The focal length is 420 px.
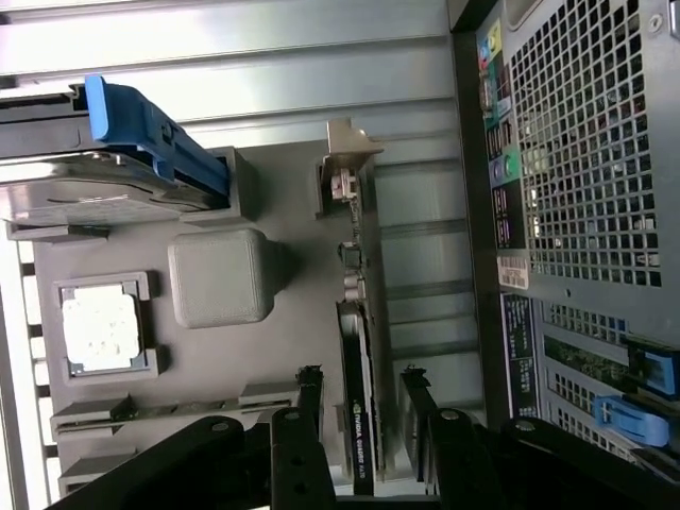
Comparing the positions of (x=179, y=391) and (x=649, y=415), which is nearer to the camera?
(x=649, y=415)

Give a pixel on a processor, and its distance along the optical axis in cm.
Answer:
[101,328], 24.8 cm

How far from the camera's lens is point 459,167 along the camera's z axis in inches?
10.54

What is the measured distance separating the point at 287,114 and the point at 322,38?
0.053 m

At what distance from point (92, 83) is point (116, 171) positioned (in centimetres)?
3.0

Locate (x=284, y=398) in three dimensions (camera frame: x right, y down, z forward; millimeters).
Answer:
(-32, 82, 248)

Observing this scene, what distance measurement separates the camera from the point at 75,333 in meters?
0.248

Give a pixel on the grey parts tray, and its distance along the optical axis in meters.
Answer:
(288, 352), 0.267 meters

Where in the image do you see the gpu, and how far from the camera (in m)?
[358,362], 0.191 m

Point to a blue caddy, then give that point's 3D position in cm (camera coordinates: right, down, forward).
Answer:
(147, 121), at (-5.5, -3.9, 11.8)

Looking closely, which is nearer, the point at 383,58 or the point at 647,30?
the point at 647,30

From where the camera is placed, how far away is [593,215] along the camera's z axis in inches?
6.40

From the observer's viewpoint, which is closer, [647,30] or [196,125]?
[647,30]

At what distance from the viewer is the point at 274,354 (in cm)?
26.6

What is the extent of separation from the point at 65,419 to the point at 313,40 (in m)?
0.275

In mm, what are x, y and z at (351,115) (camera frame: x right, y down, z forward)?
(8, -93, 268)

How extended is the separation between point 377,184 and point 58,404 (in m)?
0.247

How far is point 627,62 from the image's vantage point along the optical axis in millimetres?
134

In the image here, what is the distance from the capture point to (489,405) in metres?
0.261

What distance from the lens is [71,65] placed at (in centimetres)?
26.7

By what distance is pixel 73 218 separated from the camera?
0.202 metres
